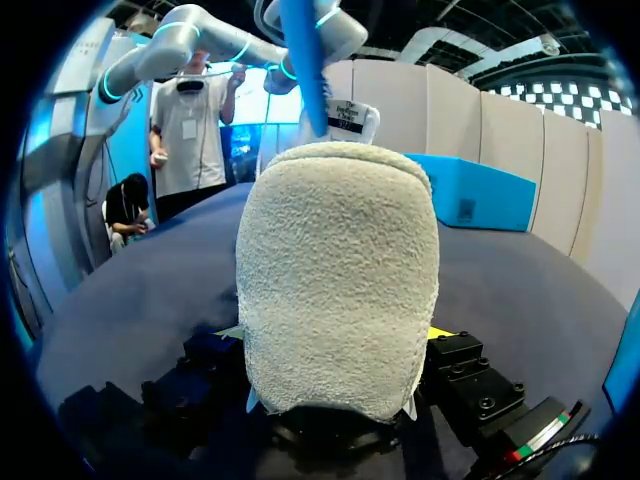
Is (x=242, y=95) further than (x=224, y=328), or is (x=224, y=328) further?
(x=242, y=95)

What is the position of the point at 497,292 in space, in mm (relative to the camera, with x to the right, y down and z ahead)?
(188, 54, 186)

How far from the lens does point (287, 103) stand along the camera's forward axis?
5.064ft

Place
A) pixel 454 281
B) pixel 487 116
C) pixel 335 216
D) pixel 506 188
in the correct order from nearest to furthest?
pixel 335 216 → pixel 454 281 → pixel 506 188 → pixel 487 116

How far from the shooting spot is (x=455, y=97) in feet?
4.58

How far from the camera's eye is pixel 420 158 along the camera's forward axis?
498 millimetres

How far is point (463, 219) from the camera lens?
379 millimetres

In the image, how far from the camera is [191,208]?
48.2 cm

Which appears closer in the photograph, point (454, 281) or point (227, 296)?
point (227, 296)

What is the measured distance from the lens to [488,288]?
19.4 centimetres

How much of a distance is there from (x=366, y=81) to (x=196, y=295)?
205.3cm

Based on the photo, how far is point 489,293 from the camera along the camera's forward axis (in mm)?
185

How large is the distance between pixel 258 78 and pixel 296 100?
1.391 ft

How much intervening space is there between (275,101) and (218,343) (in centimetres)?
200.6

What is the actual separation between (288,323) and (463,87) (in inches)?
96.49

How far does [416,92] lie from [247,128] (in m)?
1.68

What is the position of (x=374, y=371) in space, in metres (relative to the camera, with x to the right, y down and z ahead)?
(0.011, 0.034, 0.049)

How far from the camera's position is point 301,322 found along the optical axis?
5.2 cm

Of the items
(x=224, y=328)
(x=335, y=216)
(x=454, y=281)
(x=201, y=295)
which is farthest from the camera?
(x=454, y=281)

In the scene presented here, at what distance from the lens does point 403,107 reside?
4.886 feet

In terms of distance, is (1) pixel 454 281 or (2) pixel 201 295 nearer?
(2) pixel 201 295

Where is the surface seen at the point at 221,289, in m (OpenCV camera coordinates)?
(-0.113, 0.043, 0.186)

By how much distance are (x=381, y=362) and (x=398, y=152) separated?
1.91m
